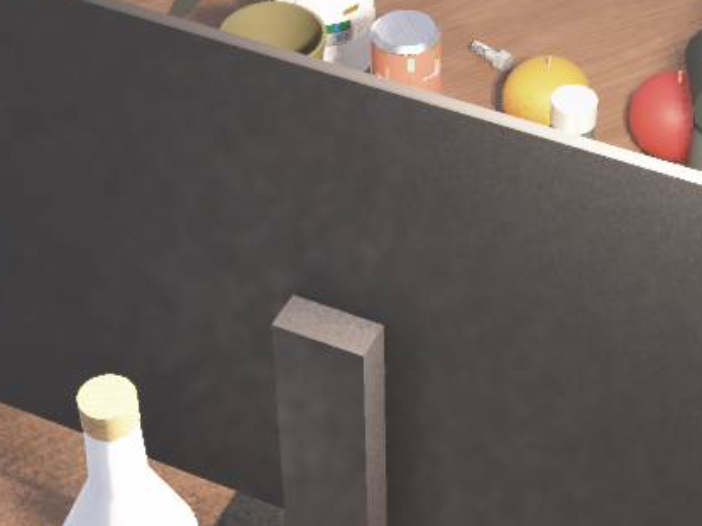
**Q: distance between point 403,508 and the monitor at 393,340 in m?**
0.14

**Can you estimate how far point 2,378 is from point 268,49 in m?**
0.39

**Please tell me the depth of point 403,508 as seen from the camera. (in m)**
1.20

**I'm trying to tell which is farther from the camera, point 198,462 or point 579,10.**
point 579,10

